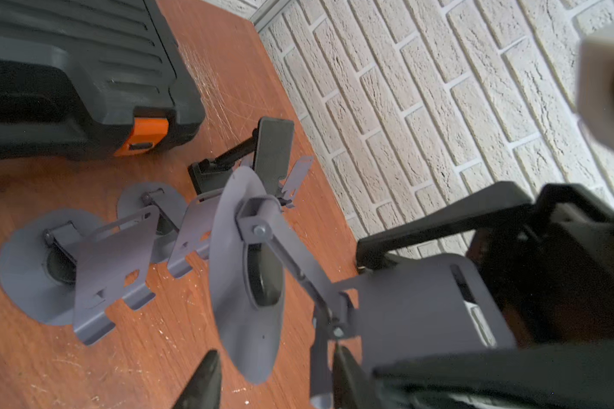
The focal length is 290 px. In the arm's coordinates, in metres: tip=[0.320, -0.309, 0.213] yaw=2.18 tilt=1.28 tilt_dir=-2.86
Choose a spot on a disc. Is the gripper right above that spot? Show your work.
Disc: at (249, 322)
Going straight down, the gripper lands at: (71, 399)
Gap right in the image ≈ 0.003 m
Gap up in the image ≈ 0.014 m
Image right, in the arm's axes = (cos(yaw), sin(yaw)) = (cos(2.18), sin(2.18)) = (-0.572, 0.820)
Image up, in the arm's axes = (-sin(yaw), cos(yaw)) = (-0.820, -0.572)
Move = gap right × image right + gap up × image up = 0.003 × (-0.572, 0.820) + 0.014 × (-0.820, -0.572) = (-0.013, -0.006) m
Target = tip + move = (0.320, -0.309) + (-0.013, -0.006) = (0.307, -0.315) m
Distance to move = √((-0.013)² + (-0.006)²) = 0.014 m
Lined up (within 0.02 m)? 0.014 < 0.02, so yes
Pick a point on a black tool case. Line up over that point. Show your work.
Black tool case: at (26, 53)
Going straight down, the gripper lands at: (71, 399)
Gap right in the image ≈ -0.123 m
Gap up in the image ≈ 0.173 m
Image right, in the arm's axes = (cos(yaw), sin(yaw)) = (cos(2.18), sin(2.18)) = (-0.572, 0.820)
Image up, in the arm's axes = (-sin(yaw), cos(yaw)) = (-0.820, -0.572)
Move = gap right × image right + gap up × image up = -0.123 × (-0.572, 0.820) + 0.173 × (-0.820, -0.572) = (-0.072, -0.200) m
Target = tip + move = (0.320, -0.309) + (-0.072, -0.200) = (0.248, -0.509) m
Distance to move = √((-0.072)² + (-0.200)²) = 0.213 m
Lined up before the move (within 0.02 m)? 0.213 ≥ 0.02, so no
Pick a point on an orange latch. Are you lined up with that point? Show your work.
Orange latch: at (149, 131)
Going straight down, the gripper lands at: (71, 399)
Gap right in the image ≈ -0.031 m (measured in the arm's xy plane; from this camera angle, the point appears right of the landing spot)
Gap up in the image ≈ 0.188 m
Image right, in the arm's axes = (cos(yaw), sin(yaw)) = (cos(2.18), sin(2.18)) = (-0.572, 0.820)
Image up, in the arm's axes = (-sin(yaw), cos(yaw)) = (-0.820, -0.572)
Move = gap right × image right + gap up × image up = -0.031 × (-0.572, 0.820) + 0.188 × (-0.820, -0.572) = (-0.136, -0.133) m
Target = tip + move = (0.320, -0.309) + (-0.136, -0.133) = (0.184, -0.442) m
Distance to move = √((-0.136)² + (-0.133)²) = 0.190 m
Lined up (within 0.02 m)? 0.190 ≥ 0.02, so no
